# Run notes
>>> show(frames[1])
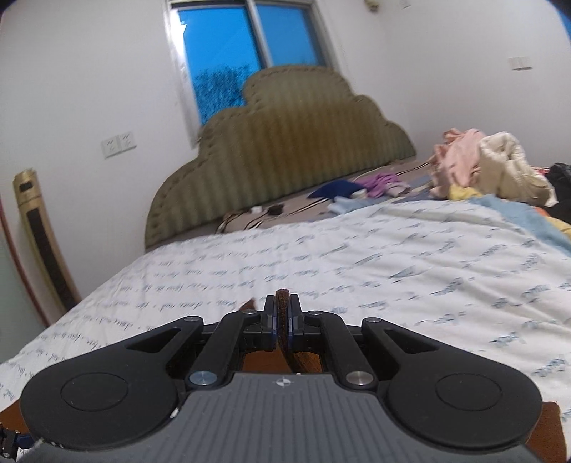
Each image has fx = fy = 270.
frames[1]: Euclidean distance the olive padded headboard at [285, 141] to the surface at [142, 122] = 0.79 metres
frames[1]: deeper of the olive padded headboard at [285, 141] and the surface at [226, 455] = the olive padded headboard at [285, 141]
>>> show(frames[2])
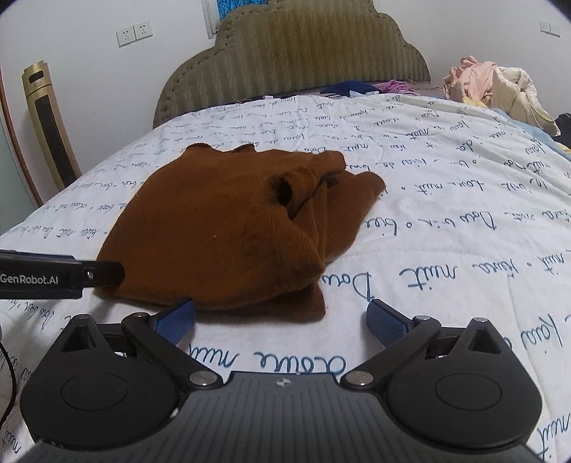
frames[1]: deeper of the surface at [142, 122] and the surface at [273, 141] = the surface at [273, 141]
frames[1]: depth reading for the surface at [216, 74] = 1.27 metres
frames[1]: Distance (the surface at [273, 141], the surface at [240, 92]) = 0.36 metres
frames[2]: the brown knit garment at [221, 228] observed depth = 0.19 metres
